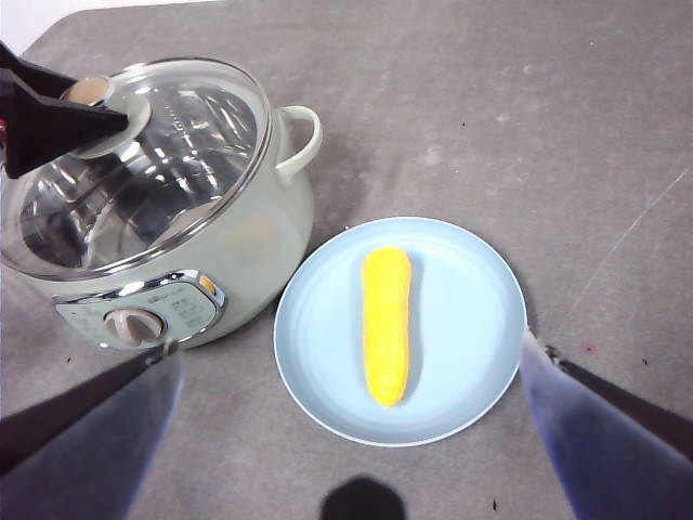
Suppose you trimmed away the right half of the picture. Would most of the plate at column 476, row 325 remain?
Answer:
no
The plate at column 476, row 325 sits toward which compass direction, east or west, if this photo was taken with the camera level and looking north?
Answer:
east
